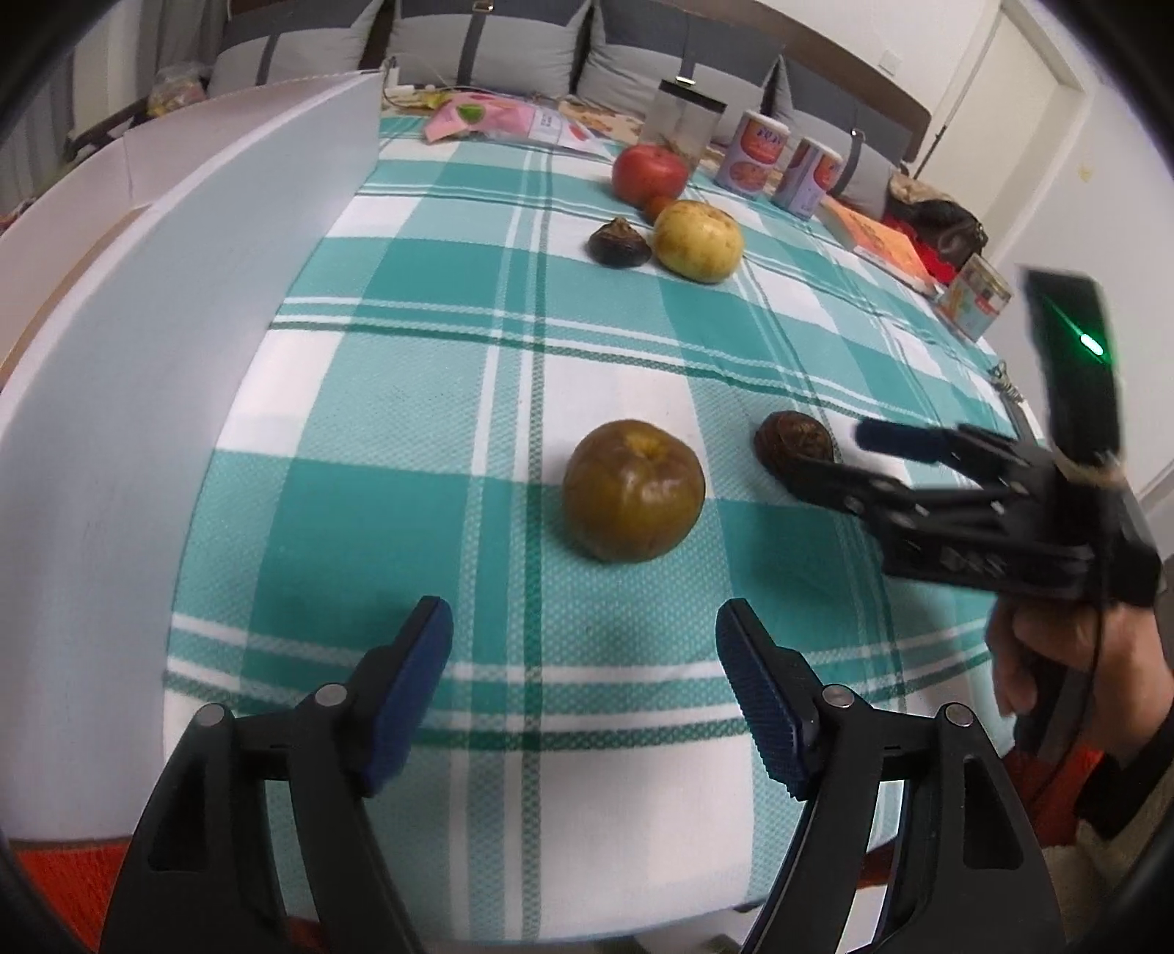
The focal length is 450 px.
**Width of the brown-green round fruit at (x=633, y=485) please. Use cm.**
4.6 cm

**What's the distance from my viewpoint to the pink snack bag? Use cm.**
36.4 cm

